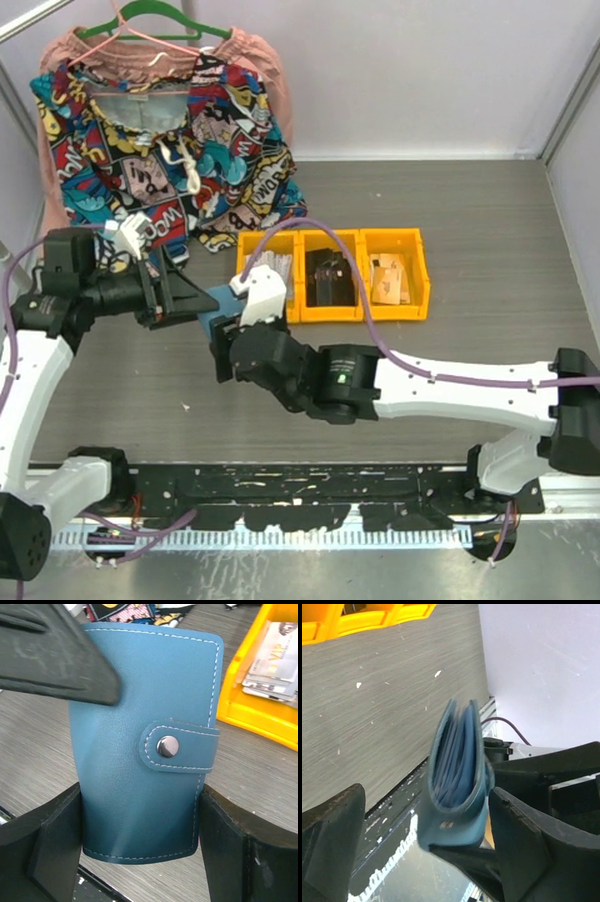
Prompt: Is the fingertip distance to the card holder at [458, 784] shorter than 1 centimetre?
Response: No.

